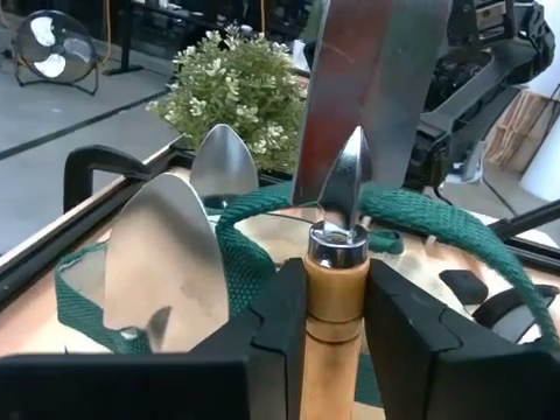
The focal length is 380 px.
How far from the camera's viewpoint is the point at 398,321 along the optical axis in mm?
70

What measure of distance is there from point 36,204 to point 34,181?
0.896ft

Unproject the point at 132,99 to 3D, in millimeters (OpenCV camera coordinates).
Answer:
(-1522, -1141, 3998)

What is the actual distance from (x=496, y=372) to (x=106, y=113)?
3835 mm

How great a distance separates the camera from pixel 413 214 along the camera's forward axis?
0.321 ft

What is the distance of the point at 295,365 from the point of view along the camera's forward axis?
6.9cm

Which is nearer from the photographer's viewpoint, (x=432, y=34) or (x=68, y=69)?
(x=432, y=34)

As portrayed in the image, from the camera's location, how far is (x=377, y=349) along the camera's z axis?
8.3 centimetres

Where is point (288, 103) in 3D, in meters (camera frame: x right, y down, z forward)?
(0.011, -0.123, 0.438)

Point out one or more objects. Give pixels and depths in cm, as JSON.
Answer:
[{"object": "held trowel", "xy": [336, 251], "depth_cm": 9.1}]

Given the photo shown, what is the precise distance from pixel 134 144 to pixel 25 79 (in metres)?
1.66

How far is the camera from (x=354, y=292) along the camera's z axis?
9.3 centimetres

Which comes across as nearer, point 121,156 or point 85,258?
point 85,258

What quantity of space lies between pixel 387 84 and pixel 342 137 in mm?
17

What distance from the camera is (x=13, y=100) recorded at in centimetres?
321.6

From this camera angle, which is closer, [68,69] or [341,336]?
[341,336]

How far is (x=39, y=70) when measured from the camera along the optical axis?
357.6 centimetres

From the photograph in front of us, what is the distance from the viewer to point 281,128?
42.1 centimetres
